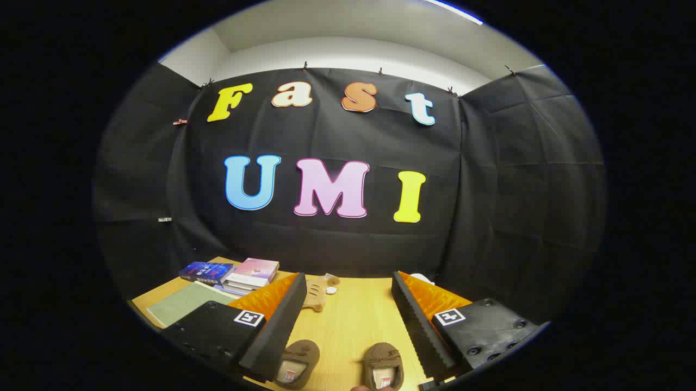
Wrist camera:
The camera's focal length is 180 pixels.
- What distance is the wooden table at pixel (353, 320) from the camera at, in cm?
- about 45.5cm
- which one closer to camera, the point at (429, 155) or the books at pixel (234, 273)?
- the books at pixel (234, 273)
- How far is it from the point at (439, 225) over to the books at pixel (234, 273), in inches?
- about 41.0in
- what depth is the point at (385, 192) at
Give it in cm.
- about 87.4cm
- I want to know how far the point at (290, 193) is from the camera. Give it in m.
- about 0.822m
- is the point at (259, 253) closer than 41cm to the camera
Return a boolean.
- false
